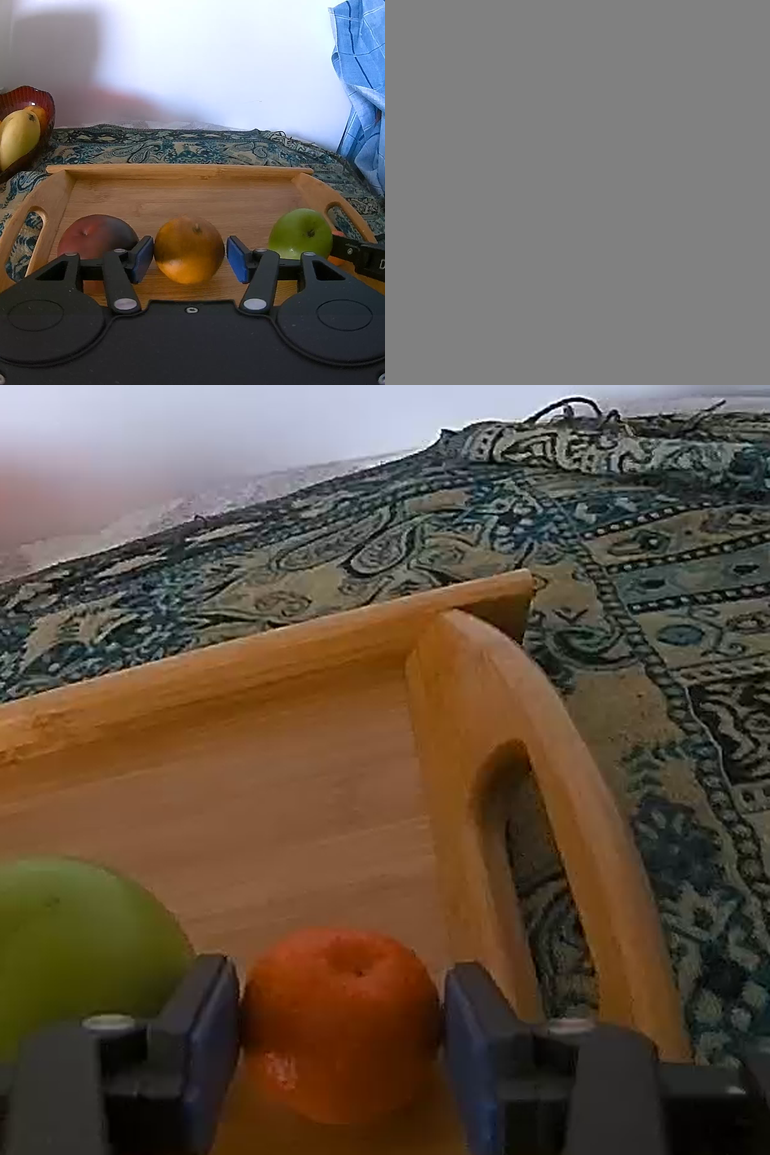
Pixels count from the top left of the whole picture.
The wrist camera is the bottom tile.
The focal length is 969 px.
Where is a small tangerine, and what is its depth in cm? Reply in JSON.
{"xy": [341, 1024], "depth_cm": 13.2}
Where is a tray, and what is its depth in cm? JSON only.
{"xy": [222, 751], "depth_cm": 28.0}
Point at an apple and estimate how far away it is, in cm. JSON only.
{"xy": [46, 952], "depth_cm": 15.5}
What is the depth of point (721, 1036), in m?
0.174
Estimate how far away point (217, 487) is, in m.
0.551
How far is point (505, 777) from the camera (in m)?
0.221
